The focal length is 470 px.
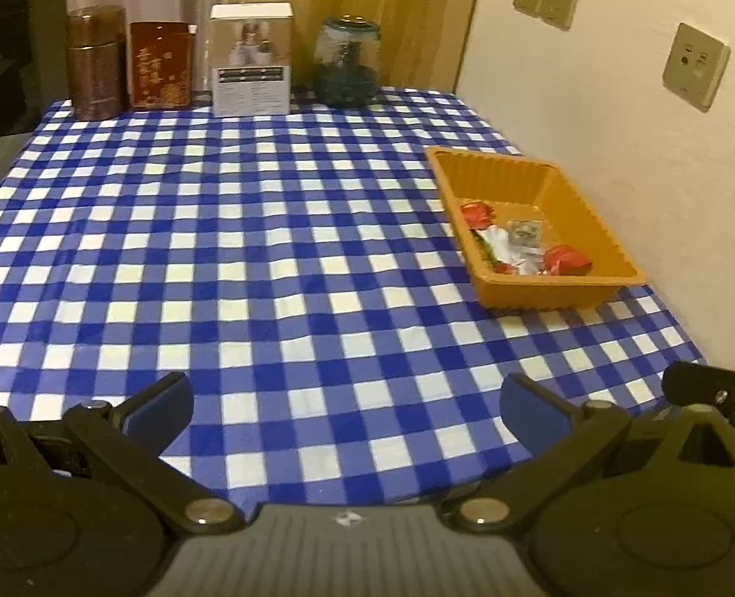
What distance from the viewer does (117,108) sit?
0.692 meters

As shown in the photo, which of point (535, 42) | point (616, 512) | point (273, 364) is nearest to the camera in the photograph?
point (616, 512)

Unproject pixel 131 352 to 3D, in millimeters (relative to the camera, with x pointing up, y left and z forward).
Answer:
(-51, 207, 377)

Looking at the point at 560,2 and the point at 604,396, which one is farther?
the point at 560,2

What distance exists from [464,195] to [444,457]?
1.318 feet

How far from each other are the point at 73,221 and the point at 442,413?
0.469m

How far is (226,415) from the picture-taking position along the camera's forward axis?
352 millimetres

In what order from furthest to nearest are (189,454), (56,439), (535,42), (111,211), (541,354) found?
(535,42) > (111,211) > (541,354) > (189,454) > (56,439)

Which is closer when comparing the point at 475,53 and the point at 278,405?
the point at 278,405

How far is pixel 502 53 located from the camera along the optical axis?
79.4cm

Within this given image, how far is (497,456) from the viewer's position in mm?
358

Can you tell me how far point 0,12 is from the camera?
0.597 metres

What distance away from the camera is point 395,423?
0.372 m

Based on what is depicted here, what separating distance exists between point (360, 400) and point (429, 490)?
9.6 centimetres

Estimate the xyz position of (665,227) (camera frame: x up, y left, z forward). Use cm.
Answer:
(8.4, -39.2, 52.2)

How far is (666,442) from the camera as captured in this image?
0.074 metres

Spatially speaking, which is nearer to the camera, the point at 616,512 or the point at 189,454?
the point at 616,512

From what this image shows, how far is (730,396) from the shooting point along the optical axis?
0.463 ft

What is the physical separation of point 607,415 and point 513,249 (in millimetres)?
470

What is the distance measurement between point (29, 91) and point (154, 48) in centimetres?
38.1

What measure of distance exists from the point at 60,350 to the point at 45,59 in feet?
2.599

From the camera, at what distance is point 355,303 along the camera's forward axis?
18.33 inches

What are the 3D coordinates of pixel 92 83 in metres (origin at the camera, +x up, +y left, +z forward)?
(0.356, 0.465, 0.635)
